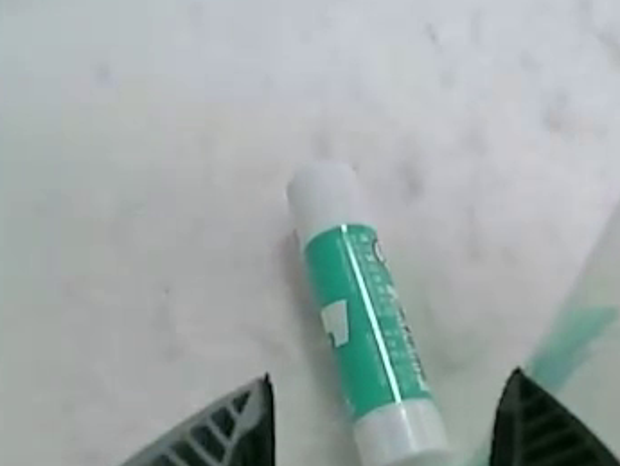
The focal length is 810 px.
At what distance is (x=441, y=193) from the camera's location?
0.23 meters

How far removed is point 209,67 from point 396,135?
2.91 inches

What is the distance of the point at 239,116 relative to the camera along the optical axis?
26.3 centimetres

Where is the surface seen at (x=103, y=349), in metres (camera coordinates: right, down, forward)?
(-0.060, 0.034, 0.237)

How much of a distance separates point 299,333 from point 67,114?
0.12 m

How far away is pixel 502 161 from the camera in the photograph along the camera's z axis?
22.8cm

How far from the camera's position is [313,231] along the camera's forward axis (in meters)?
0.21

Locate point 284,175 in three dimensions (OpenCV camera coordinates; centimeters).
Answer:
(-0.8, -1.7, 24.7)

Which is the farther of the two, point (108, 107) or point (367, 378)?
point (108, 107)

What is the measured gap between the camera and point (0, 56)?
12.18 inches

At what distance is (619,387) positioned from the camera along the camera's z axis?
0.587 feet

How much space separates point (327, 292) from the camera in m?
0.20

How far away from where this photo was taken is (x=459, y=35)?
252 millimetres

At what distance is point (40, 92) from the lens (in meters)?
0.29

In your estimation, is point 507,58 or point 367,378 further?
point 507,58

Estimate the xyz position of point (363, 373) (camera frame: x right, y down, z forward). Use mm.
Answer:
(13, 33, 190)

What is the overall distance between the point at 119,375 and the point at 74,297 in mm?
32

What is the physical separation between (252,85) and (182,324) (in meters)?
0.08

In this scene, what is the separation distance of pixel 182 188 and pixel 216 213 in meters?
0.02

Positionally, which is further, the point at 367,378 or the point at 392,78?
the point at 392,78

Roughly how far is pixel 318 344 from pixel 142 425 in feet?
0.17
